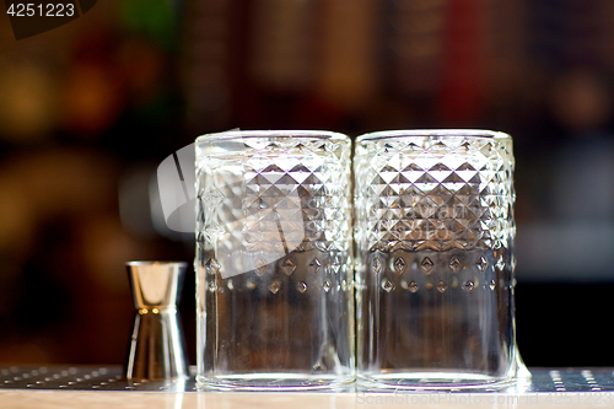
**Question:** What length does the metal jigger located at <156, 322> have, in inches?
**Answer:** 2.8

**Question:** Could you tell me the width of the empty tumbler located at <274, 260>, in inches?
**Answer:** 3.3

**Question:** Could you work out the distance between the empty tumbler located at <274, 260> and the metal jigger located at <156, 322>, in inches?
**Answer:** 4.4

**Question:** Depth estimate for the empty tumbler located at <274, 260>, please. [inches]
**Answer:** 23.5

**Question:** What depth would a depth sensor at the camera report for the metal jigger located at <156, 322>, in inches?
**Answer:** 26.4

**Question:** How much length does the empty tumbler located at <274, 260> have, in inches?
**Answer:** 5.5

